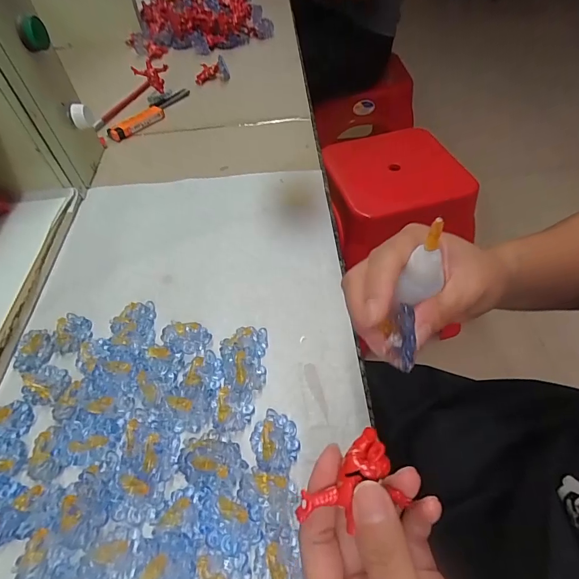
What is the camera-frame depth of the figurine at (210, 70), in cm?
60.8
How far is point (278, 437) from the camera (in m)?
0.249
